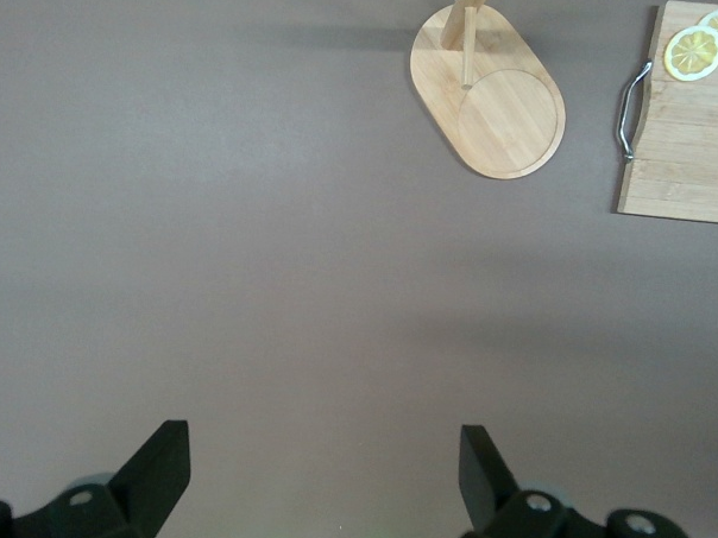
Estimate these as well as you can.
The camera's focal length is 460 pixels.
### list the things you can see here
wooden stand, wooden board with metal handle, lemon slices, black gripper fingers, grey surface

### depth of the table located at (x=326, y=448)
roughly 647 millimetres

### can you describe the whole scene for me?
the view looks down on a mostly empty grey surface with soft shadows across it. at the top there's a light wooden stand with a rounded base and an upright post, and in the top right corner a wooden board with a metal handle and lemon slices on it. two black gripper fingers reach in from the bottom left and bottom right, holding nothing.

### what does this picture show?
a plain grey surface seen from above, with a rounded wooden stand and part of a wooden board with lemon slices near the top, and two black gripper fingers at the bottom.

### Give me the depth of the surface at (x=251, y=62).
roughly 564 millimetres

